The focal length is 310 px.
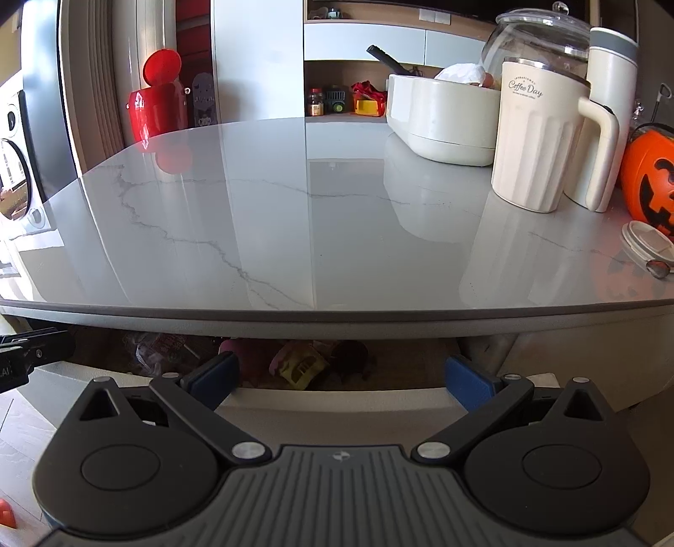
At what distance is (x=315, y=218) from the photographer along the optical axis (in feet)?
0.750

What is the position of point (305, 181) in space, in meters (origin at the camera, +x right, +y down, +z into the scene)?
(-0.035, -0.097, 0.288)

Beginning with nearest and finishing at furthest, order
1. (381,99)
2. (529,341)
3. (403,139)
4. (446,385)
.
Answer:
(446,385) → (529,341) → (403,139) → (381,99)

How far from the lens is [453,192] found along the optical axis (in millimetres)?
277

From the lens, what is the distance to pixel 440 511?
1.53 inches

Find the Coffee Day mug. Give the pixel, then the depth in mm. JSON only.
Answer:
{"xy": [534, 138], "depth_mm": 211}

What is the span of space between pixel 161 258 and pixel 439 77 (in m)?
0.441

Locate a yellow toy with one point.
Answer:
[301,366]

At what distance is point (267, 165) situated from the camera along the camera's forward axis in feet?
1.085

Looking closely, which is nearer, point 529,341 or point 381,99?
point 529,341

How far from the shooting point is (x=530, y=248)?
0.673ft

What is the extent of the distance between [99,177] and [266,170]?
32.1cm

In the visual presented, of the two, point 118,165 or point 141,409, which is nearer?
point 141,409

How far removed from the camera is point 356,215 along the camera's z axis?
0.234m

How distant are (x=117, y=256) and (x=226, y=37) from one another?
4.987ft

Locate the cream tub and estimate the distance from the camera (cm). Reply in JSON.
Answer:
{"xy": [442, 121], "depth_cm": 31.4}

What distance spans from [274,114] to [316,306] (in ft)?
4.997

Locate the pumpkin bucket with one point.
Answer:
[648,181]

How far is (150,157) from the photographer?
0.421 metres

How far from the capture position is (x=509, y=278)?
0.579 ft

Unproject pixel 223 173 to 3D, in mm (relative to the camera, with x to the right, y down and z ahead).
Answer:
(-133, -124, 319)
